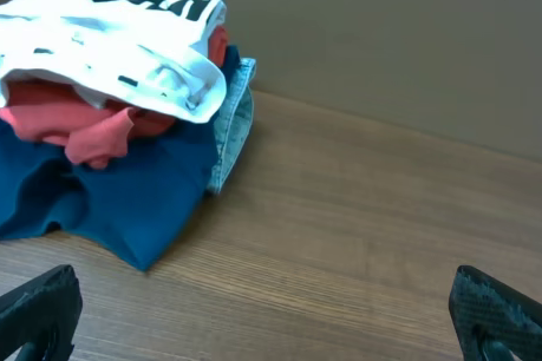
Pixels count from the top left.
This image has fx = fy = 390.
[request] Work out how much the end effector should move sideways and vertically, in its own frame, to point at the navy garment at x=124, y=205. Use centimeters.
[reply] Left: 11.4 cm and down: 10.2 cm.
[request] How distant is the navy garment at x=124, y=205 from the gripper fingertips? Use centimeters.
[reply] About 23.8 cm.
